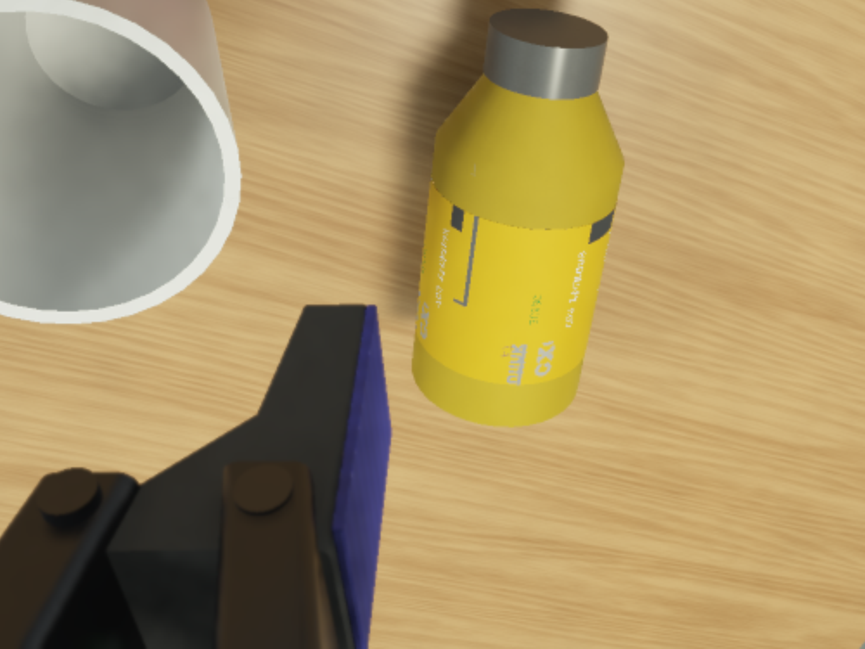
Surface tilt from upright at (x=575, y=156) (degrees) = 56
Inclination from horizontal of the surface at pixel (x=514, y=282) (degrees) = 12
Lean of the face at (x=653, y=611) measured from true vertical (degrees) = 90
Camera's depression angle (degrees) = 54
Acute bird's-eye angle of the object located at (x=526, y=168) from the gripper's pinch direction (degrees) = 82
